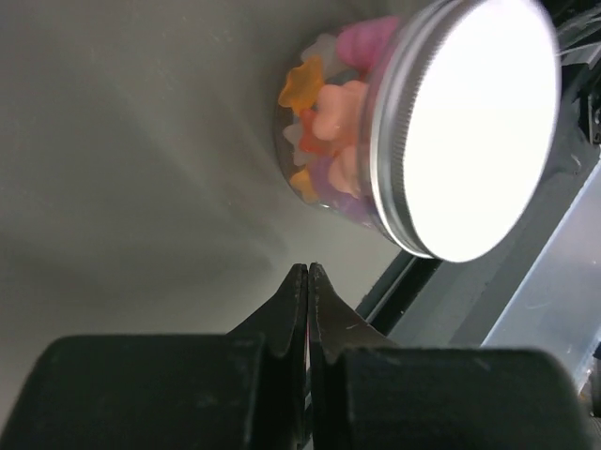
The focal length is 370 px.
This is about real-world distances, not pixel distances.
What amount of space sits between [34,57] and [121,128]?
0.027 meters

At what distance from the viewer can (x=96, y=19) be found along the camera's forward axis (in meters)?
0.101

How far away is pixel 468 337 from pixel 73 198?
28.7 cm

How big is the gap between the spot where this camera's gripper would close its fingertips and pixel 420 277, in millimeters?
124

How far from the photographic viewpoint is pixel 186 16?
4.50 inches

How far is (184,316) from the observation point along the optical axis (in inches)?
5.66

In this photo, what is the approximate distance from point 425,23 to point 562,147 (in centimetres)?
28.1

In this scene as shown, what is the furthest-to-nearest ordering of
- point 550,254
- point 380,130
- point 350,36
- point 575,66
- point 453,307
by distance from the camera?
point 550,254
point 575,66
point 453,307
point 350,36
point 380,130

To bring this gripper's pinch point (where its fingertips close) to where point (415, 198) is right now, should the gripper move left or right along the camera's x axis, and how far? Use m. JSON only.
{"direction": "right", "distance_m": 0.030}

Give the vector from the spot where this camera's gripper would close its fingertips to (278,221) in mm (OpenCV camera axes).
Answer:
(-13, -21, 9)

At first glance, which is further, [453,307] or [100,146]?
[453,307]

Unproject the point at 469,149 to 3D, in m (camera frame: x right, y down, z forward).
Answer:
(0.048, -0.022, 0.107)

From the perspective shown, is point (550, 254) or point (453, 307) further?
point (550, 254)

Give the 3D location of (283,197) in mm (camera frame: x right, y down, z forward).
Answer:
(-9, -12, 156)

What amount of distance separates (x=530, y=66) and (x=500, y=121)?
0.069ft

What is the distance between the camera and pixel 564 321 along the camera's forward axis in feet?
1.471

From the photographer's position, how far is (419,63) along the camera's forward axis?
0.092 metres

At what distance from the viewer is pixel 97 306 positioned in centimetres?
12.3

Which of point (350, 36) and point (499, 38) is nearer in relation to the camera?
point (499, 38)

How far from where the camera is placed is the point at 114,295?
12.5 cm

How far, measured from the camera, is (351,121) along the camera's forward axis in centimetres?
11.7

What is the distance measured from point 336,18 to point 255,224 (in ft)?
0.295

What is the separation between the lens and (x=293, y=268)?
0.140m

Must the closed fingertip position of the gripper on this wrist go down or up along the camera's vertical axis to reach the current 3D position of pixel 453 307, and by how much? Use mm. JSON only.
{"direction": "down", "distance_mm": 41}

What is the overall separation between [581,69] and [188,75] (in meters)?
0.329

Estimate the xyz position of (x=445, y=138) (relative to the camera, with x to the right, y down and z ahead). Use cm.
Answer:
(3.8, -2.4, 10.0)

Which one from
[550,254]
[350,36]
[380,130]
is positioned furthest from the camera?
[550,254]
